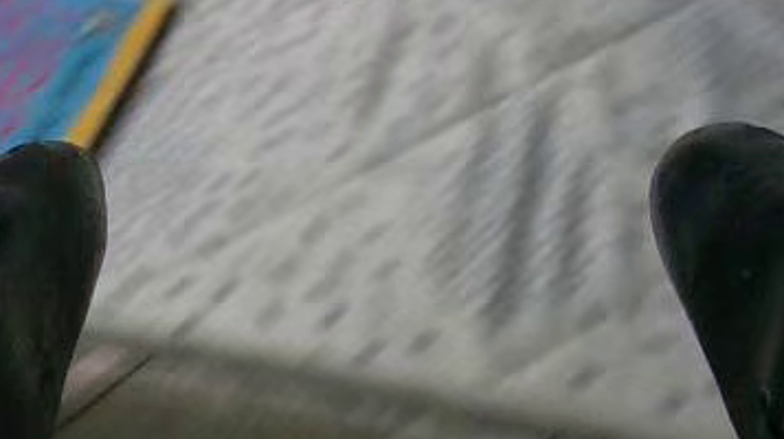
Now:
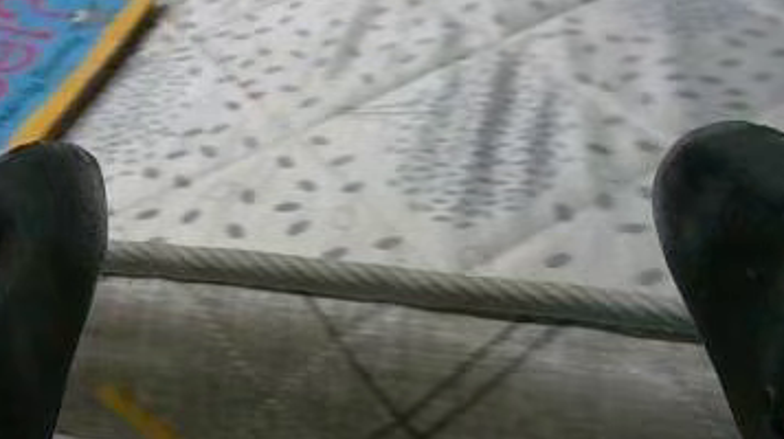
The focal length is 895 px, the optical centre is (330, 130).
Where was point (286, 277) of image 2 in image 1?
[324, 379]
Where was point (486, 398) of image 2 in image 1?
out of view
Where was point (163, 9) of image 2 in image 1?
[178, 9]
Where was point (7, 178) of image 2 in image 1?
on the gripper
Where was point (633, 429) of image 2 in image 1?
out of view
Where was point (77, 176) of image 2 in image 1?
on the gripper
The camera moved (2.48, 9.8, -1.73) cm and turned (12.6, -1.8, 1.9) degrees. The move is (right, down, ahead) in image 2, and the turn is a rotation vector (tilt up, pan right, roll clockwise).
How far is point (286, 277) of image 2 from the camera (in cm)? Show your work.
In image 1: (324, 379)
Lens distortion: small
With the camera's turn undone = (324, 379) rotated by (-12.6, 1.8, -1.9) degrees = (365, 609)
Shift in y = 609 - 277 = 332 px
Pixels from centre = 609 - 130 = 479 px
Depth = (focal length * move down - pixels from centre * move ahead) / shift = (895 * 9.8 - 479 * (-1.73)) / 332 = (8771 - (-828.67)) / 332 = 9599.67 / 332 = 28.9 cm
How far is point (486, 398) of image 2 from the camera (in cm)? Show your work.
In image 1: out of view, so can't triangulate
Depth ~ 26.6 cm
